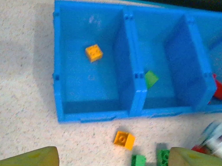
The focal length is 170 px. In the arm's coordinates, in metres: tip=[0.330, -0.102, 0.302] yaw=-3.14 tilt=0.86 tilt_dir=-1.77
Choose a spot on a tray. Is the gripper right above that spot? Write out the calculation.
Tray: at (89, 113)
Going straight down, the gripper lands at: (82, 157)
Error right in the image ≈ 0.005 m
Error up in the image ≈ 0.081 m
Image right, in the arm's axes = (cos(yaw), sin(yaw)) = (cos(-3.14), sin(-3.14)) = (-1.000, -0.002)
Image up, in the arm's axes = (-sin(yaw), cos(yaw)) = (0.002, -1.000)
Move = error right × image right + error up × image up = 0.005 × (-1.000, -0.002) + 0.081 × (0.002, -1.000) = (-0.005, -0.081) m
Target = tip + move = (0.330, -0.102) + (-0.005, -0.081) = (0.325, -0.183) m
Length of the move = √((-0.005)² + (-0.081)²) = 0.081 m
Lined up (within 0.02 m)? 0.081 ≥ 0.02, so no
